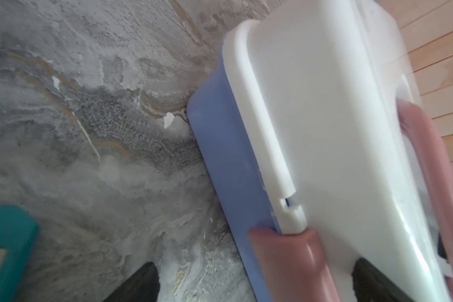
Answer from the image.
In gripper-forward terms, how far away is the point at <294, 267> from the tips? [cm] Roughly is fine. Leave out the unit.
1
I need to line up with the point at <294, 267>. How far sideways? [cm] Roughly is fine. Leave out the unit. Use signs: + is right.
2
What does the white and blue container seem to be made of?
It seems to be made of smooth, hard plastic.
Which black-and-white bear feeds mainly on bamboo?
The giant panda
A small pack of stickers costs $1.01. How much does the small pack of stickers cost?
The small pack of stickers costs $1.01.
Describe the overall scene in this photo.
A boxy container with a white top, a blue body and salmon-pink parts sits on a grey, marble-patterned surface. Part of a teal object shows at the left edge, and pale wood-look planks are visible in the upper right corner. Dark gripper tips poke in along the bottom.
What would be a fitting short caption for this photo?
Plastic box on a marbled surface
